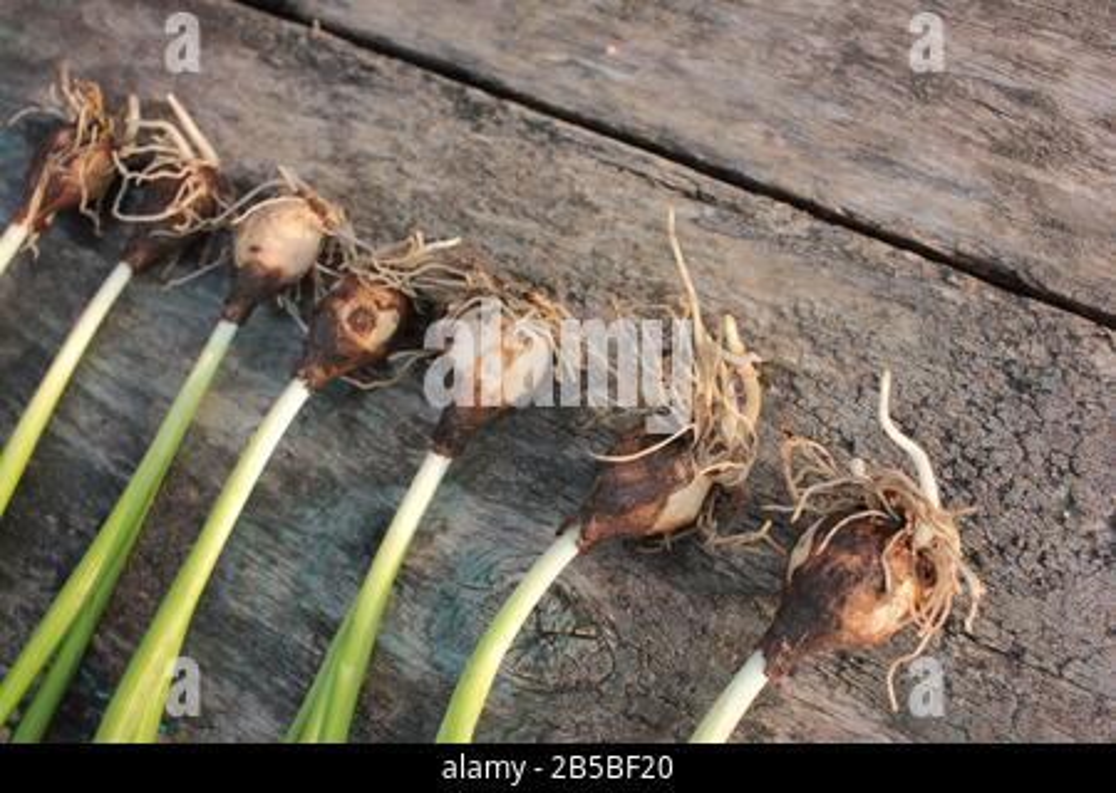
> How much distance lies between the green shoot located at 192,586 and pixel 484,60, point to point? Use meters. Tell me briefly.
Approximately 0.106 m.
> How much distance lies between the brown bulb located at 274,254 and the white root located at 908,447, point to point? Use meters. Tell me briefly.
Approximately 0.114 m.
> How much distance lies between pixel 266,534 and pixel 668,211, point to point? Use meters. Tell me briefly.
Approximately 0.088 m.
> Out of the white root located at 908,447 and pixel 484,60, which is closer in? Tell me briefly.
Going with the white root located at 908,447.
